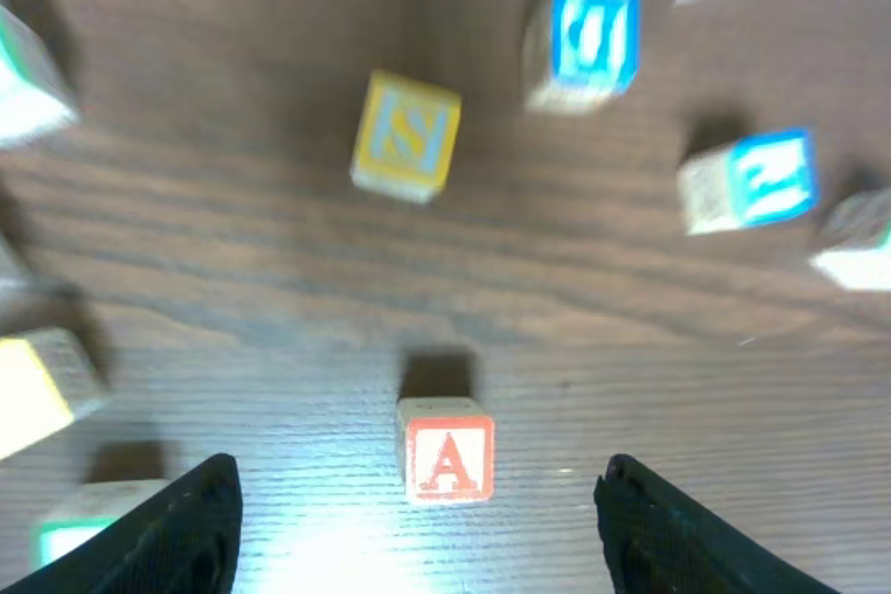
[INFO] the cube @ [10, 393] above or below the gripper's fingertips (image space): above
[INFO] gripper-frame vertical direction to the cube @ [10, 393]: down
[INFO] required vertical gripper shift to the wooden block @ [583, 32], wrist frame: up: 73 millimeters
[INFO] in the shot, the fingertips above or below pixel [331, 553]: above
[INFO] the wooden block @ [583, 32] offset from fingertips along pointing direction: 130 millimeters
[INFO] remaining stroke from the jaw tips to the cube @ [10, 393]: 57 millimeters
